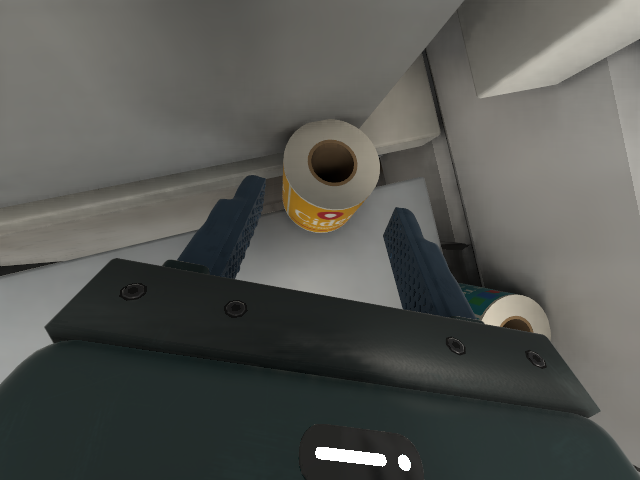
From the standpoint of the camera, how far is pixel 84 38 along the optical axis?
7.1cm

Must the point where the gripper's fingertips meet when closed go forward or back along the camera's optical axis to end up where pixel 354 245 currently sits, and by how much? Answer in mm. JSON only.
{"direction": "forward", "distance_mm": 65}

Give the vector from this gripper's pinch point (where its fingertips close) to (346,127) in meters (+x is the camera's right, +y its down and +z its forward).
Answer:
(0.011, -0.049, 0.013)

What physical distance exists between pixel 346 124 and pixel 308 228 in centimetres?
7.3

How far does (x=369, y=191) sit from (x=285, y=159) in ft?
0.166

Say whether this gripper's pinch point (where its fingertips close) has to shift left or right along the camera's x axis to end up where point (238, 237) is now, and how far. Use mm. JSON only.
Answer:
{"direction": "left", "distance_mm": 33}

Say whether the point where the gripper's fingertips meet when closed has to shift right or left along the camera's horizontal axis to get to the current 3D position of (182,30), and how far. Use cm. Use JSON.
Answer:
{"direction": "left", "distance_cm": 4.2}

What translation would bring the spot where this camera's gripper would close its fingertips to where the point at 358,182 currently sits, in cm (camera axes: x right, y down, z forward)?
(1.8, -1.5, 0.7)

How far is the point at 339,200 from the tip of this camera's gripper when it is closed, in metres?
0.008

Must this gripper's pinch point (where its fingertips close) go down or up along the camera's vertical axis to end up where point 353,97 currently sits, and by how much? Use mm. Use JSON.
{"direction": "up", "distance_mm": 56}

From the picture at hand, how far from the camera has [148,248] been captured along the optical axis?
188mm

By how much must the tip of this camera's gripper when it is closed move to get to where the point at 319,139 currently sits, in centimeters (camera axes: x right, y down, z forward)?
(-0.5, -4.1, 0.9)

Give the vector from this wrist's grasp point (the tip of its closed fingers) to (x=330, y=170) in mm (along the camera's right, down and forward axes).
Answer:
(3, -31, 42)

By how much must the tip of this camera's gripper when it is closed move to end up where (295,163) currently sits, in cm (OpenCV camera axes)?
(-1.8, -2.5, 0.4)

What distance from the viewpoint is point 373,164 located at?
162 millimetres

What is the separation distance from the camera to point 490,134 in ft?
0.625

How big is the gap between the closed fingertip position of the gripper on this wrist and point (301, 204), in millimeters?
19

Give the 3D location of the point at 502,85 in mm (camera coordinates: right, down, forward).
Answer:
(81, -69, 124)

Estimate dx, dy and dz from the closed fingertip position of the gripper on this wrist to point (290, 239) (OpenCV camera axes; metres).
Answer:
(-0.026, 0.017, 0.055)

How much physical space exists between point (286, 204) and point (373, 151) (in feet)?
0.220
